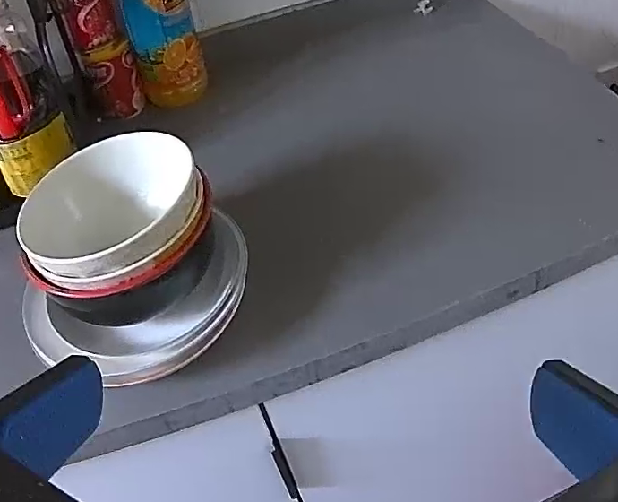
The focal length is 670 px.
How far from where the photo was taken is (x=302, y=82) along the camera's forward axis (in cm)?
81.1

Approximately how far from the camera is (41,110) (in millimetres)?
636

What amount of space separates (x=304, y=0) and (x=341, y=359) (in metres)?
0.55

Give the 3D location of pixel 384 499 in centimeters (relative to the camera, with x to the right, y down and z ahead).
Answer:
(9.3, 31.0, 78.2)

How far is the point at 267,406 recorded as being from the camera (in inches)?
21.89

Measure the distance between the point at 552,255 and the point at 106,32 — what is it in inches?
21.96

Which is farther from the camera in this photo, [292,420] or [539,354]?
[539,354]

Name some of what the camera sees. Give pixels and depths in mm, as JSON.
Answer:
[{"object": "plates", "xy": [207, 320], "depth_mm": 503}, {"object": "black bowl", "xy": [135, 298], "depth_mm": 482}, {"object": "white bowl", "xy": [108, 203], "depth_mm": 559}]

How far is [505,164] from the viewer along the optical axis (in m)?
0.66

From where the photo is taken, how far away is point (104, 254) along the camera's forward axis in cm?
44.4

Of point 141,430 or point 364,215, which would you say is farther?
point 364,215

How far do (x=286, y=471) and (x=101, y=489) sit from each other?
0.18 m

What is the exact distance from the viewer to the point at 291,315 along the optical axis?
22.05 inches

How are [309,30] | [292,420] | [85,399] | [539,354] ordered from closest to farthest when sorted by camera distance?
[85,399], [292,420], [539,354], [309,30]

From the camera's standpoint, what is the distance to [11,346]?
574mm

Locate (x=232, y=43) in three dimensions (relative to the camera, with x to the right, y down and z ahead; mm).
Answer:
(-104, -278, 858)

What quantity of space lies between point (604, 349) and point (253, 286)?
1.402ft

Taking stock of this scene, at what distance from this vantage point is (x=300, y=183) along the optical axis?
0.68m
